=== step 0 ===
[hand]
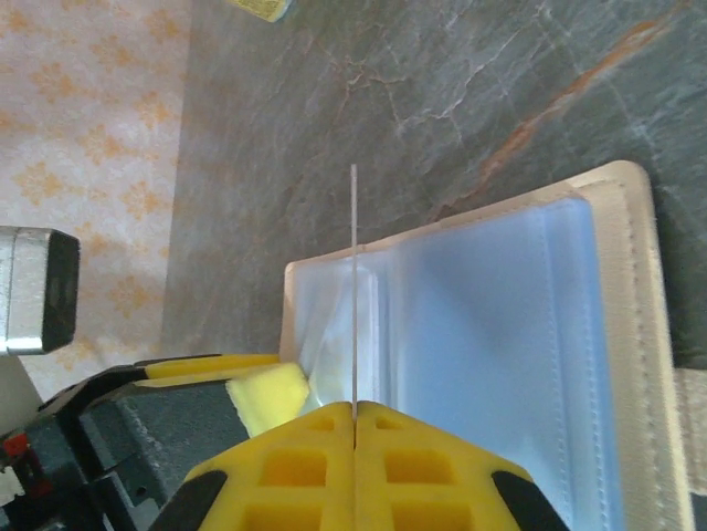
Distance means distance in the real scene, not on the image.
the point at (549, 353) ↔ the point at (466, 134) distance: 0.07 m
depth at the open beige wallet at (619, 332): 0.08 m
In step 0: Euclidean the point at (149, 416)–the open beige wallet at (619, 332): 0.14 m
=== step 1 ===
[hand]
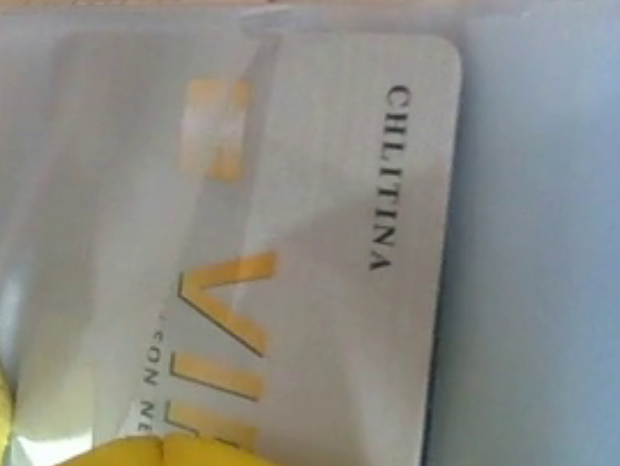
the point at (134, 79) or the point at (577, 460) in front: the point at (577, 460)
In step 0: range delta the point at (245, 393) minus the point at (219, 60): -0.29 m
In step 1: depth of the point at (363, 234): 0.09 m
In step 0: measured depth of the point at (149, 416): 0.14 m
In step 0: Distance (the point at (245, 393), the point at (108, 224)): 0.56 m
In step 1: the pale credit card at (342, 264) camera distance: 0.09 m
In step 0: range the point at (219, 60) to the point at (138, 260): 0.33 m
